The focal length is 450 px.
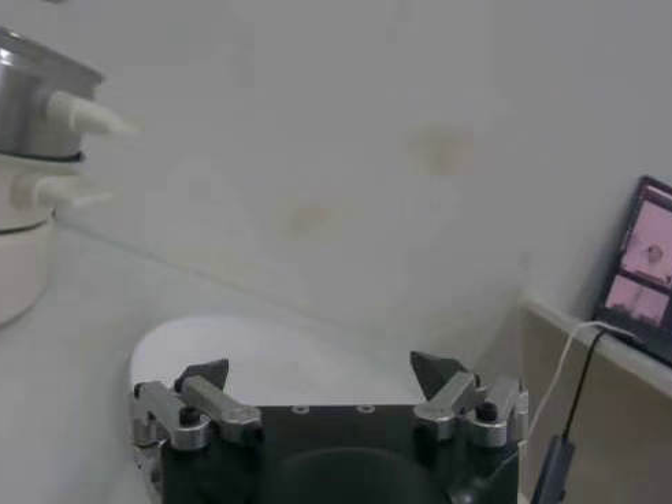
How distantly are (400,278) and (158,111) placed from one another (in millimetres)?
457

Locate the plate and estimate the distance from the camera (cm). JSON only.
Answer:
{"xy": [257, 349], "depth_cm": 48.9}

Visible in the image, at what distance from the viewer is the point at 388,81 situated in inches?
27.18

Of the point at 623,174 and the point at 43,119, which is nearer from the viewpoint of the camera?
the point at 43,119

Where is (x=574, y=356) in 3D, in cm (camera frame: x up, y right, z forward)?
(-14.7, 33.3, 65.5)

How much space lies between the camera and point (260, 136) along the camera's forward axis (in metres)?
0.67

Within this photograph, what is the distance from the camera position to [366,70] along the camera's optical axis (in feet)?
2.24

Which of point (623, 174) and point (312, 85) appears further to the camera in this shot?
point (623, 174)

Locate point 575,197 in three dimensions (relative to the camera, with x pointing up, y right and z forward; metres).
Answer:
(0.089, 0.393, 0.774)

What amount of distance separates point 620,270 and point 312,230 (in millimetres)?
514

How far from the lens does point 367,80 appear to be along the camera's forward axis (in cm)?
68.5

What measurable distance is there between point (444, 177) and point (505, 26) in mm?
241

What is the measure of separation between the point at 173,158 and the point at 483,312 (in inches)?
22.22

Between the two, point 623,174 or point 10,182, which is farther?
point 623,174

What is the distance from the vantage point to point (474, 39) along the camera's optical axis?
70.1 centimetres

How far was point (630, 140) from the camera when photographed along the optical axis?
30.46 inches

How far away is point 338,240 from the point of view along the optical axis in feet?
2.36

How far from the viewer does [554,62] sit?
0.73 m
